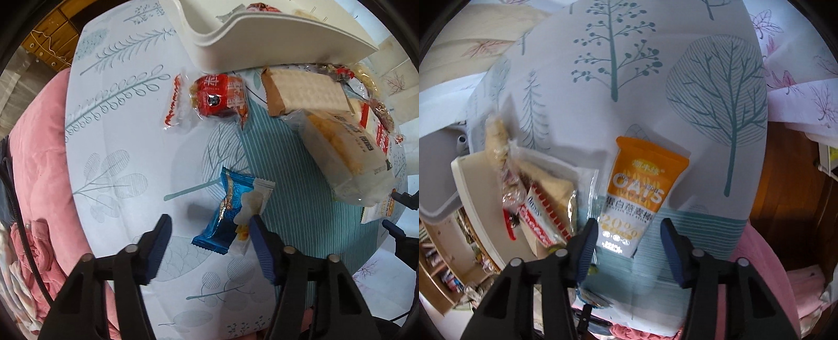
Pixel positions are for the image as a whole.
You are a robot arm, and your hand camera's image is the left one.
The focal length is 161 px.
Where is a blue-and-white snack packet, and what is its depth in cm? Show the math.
Pixel: (230, 211)
Edges: (217, 252), (249, 174)
Size in pixels = √((249 − 217)² + (252 − 174)²) = 84 px
Real size ≈ 7.4 cm
Distance = focal length × real size / size in pixels = 161 × 7.4 / 84 = 14.2 cm
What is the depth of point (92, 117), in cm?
14.6
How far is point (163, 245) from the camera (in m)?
0.094
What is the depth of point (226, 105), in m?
0.121
